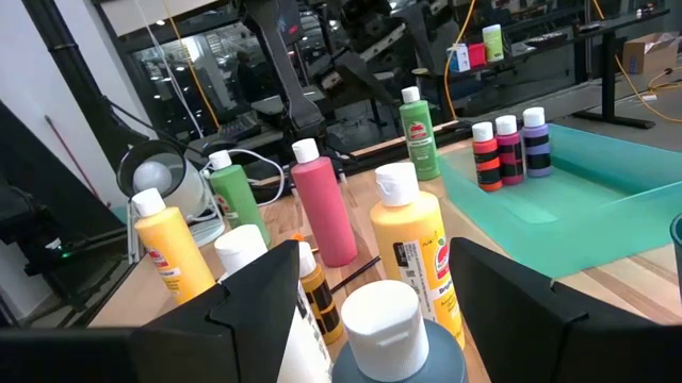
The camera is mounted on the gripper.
Query: When the white cap at (382, 319) is moved to the green bottle at (236, 198), does it go right or left in the photo?
Result: left
Query: With the gripper held still, toward which side of the image should the white-capped orange bottle at (174, 253) be moved to come in line with it?
Result: right
Query: Does the white-capped orange bottle at (174, 253) have to move farther from or closer to the camera to get to the white cap at (382, 319)?
Result: closer
Query: Would a 70 centimeters advance along the gripper axis leave the fingertips short of the level of the green bottle at (236, 198)? True or false?
Result: false
Query: To reach the white cap at (382, 319), which vertical direction in the picture must the green bottle at (236, 198) travel?
Result: down
Query: Approaching the white-capped orange bottle at (174, 253): gripper up or down in frame?
Result: down
